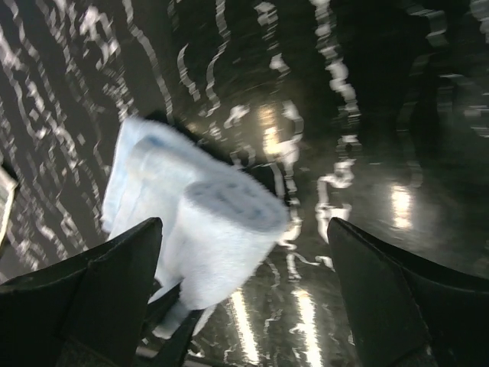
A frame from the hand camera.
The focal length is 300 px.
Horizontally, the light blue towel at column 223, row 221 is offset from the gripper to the left.
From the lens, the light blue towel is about 21.5 cm away.
